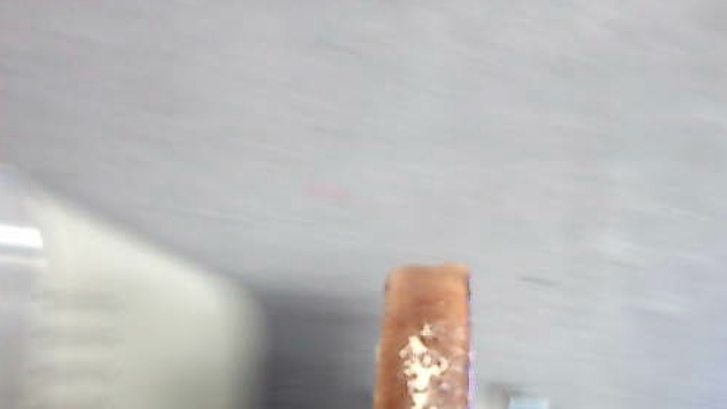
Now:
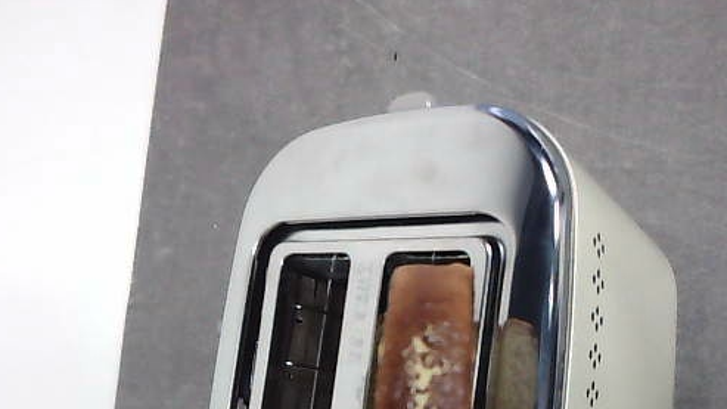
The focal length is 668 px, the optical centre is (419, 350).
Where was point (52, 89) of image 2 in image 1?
out of view
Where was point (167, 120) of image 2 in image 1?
out of view
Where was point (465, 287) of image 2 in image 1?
moved
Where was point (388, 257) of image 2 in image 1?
out of view
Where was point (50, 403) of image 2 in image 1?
out of view
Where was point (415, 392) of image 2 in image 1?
moved
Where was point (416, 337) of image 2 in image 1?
moved
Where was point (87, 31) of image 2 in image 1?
out of view
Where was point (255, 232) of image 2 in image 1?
out of view
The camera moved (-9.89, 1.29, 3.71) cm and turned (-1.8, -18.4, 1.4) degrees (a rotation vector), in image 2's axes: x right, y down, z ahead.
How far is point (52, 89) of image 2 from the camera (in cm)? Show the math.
Same point in image 1: out of view, so can't triangulate
Depth ≈ 56.5 cm
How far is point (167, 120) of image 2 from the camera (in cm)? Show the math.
Same point in image 1: out of view, so can't triangulate
Depth ≈ 63.3 cm
